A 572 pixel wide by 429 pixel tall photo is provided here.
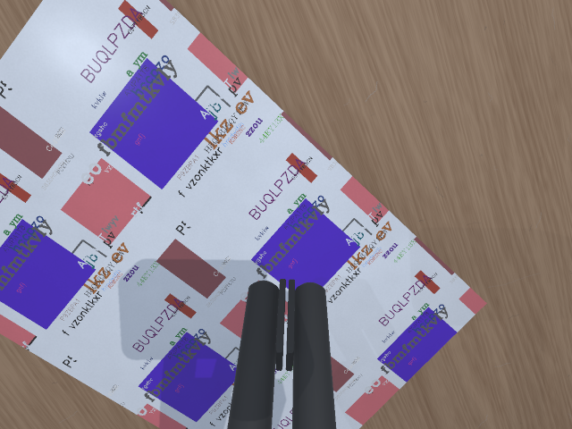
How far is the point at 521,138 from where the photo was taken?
0.163 m

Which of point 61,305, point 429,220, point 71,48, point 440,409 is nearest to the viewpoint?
point 71,48

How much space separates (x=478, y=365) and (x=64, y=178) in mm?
256

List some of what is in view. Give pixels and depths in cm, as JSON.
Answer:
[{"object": "book", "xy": [189, 222], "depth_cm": 13.9}]

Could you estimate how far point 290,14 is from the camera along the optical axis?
0.461 feet

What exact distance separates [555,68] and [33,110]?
252 millimetres

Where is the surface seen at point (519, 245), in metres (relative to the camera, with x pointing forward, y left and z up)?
(0.176, -0.139, -0.018)

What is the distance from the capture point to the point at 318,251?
14.8cm

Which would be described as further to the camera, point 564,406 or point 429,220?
point 564,406

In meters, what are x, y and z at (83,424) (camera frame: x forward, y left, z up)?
(0.175, 0.119, -0.124)

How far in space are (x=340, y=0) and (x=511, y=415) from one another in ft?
0.910

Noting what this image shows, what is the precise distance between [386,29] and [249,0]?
0.067 metres

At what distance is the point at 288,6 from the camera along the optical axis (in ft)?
0.458

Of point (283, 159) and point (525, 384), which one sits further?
point (525, 384)

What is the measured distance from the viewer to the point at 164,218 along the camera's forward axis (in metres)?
0.138

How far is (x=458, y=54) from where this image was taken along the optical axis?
0.151 m

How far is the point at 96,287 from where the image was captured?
0.465 feet

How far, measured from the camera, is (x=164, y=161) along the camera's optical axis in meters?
0.133
